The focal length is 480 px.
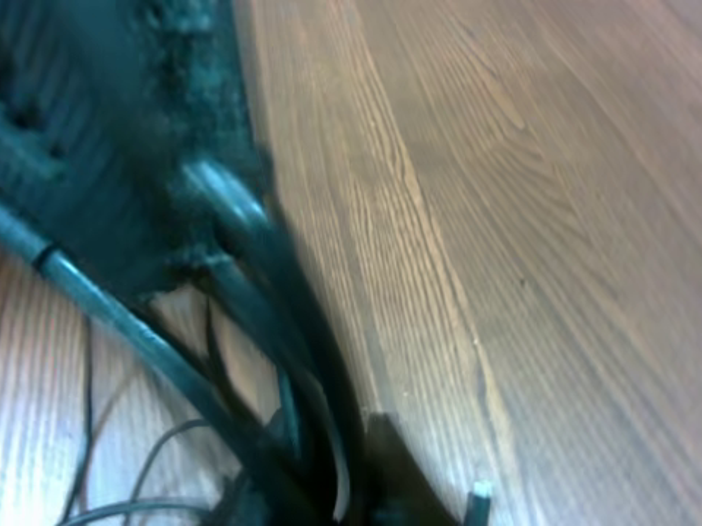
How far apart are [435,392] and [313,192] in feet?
0.650

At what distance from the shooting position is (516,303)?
36.4 cm

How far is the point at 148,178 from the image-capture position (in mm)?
41

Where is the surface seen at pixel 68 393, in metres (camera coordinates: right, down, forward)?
(-0.195, 0.090, 0.324)

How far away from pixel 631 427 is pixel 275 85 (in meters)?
0.433

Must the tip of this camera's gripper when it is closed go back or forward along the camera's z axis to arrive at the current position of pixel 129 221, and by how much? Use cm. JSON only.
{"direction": "back", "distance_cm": 5.0}

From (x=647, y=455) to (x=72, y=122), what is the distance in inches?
14.63

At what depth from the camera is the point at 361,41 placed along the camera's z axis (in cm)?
53.0

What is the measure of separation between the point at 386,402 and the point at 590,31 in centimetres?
49.5

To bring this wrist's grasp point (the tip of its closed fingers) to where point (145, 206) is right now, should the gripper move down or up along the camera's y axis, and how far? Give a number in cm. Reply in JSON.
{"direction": "up", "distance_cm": 4.0}

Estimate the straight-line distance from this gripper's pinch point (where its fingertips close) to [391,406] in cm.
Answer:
23.8

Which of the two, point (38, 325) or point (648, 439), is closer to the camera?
point (648, 439)

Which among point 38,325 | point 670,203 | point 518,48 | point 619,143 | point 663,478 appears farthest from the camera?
point 518,48

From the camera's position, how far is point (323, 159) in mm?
437

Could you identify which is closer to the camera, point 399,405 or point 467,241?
point 399,405

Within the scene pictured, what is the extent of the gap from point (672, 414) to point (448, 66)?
383mm

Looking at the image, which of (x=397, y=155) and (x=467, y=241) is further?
(x=397, y=155)

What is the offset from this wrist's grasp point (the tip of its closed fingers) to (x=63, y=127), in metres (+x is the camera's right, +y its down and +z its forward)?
(-0.025, -0.047, -0.053)

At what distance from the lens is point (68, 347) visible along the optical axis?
0.341 metres

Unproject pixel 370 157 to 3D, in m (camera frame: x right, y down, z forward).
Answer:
(0.018, -0.098, 0.440)

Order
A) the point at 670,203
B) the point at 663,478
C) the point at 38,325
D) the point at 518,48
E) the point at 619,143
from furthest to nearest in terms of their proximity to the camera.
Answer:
1. the point at 518,48
2. the point at 619,143
3. the point at 670,203
4. the point at 38,325
5. the point at 663,478

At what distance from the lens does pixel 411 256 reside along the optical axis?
0.384 m

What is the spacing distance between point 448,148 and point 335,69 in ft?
0.517

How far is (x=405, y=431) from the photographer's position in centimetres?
31.5

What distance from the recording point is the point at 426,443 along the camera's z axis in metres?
0.311

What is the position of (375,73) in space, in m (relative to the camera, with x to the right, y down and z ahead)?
(0.026, -0.201, 0.501)

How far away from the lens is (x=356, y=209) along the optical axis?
40.9 cm
